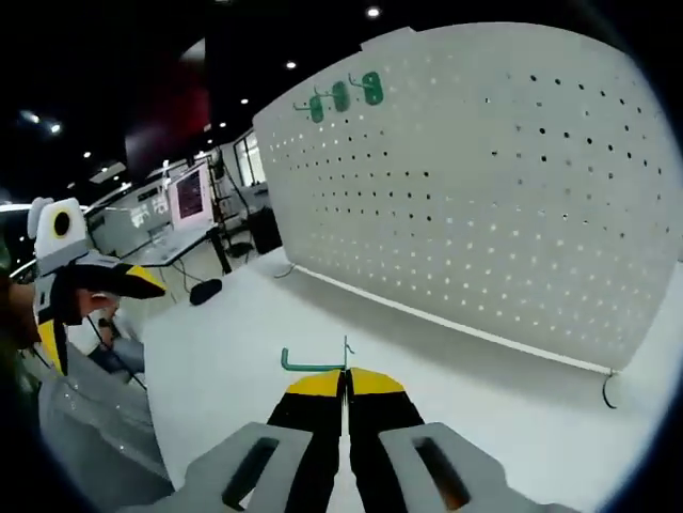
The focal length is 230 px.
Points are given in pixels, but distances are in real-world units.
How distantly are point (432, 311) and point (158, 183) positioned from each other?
666.8 centimetres

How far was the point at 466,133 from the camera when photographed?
16.7 cm

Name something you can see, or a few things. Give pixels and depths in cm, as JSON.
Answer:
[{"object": "green hook", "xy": [314, 367], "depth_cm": 27.3}]

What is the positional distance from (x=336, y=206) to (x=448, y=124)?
0.211 meters

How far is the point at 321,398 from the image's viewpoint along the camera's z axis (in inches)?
3.02

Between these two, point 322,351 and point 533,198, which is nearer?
point 533,198

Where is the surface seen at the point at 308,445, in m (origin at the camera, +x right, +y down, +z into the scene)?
(-0.010, 0.052, 0.049)

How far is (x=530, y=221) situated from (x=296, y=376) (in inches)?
12.76

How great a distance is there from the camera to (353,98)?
22.7cm

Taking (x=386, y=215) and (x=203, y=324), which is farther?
(x=203, y=324)

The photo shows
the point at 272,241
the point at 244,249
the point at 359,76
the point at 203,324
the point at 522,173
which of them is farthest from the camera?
the point at 244,249

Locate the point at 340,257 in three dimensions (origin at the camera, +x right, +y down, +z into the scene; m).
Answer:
(-0.007, -0.013, 0.398)

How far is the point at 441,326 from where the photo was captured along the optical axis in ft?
0.966

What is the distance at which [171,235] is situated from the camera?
2.552 feet

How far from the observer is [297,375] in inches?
10.46

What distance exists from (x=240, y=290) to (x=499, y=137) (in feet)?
1.814

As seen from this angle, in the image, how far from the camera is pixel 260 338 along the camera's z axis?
1.114 feet

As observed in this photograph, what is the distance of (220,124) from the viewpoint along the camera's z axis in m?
3.910
